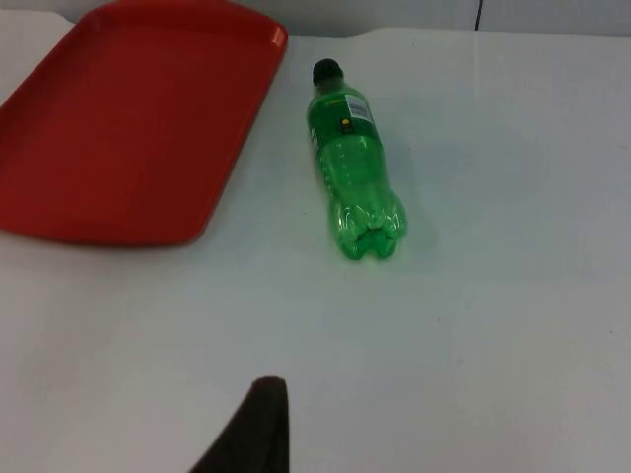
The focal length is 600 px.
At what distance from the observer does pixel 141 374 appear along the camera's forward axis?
1.422ft

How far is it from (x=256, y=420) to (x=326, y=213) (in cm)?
44.1

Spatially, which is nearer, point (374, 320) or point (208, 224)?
point (374, 320)

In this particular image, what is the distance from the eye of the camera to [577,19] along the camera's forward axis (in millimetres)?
677

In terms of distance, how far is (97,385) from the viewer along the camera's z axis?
1.409 feet

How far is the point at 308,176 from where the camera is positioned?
561 mm

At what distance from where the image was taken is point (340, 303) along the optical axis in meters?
0.468

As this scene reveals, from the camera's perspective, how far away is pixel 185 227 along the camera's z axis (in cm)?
51.9

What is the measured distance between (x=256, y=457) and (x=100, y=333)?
406 millimetres

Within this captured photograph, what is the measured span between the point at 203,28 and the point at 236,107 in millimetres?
155

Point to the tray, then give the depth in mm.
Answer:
[59, 211], 536 mm

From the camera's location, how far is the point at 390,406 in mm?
412

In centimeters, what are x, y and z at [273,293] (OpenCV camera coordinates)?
(-3.2, 3.1, 47.6)

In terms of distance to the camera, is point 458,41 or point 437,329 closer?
point 437,329

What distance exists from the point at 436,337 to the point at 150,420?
0.211 meters

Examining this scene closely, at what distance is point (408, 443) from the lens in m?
0.396

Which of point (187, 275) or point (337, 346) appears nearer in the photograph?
point (337, 346)

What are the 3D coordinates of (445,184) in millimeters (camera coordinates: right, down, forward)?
(119, -63, 548)
